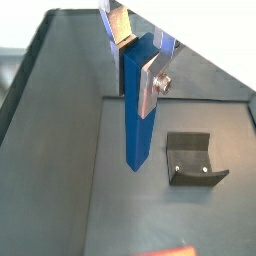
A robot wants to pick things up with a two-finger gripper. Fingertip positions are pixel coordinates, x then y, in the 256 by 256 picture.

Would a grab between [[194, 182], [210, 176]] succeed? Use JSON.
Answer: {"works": false, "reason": "too_narrow"}

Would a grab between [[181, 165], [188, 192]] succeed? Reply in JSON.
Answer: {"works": true}

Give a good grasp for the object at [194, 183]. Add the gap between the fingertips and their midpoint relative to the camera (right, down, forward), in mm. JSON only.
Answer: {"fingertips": [[194, 169], [195, 191]], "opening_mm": 44, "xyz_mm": [175, 96, 390]}

